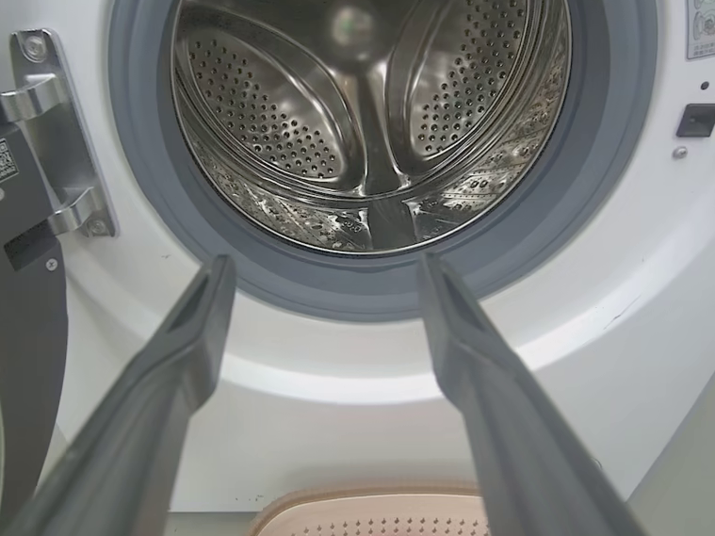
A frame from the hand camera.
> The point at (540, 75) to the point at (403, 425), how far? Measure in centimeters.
49.8 cm
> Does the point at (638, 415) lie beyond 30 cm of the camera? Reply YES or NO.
YES
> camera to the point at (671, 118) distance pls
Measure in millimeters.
300 mm
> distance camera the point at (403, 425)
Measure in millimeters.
450 mm
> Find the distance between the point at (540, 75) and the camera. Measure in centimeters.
63.5 cm
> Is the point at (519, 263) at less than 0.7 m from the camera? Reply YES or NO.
YES
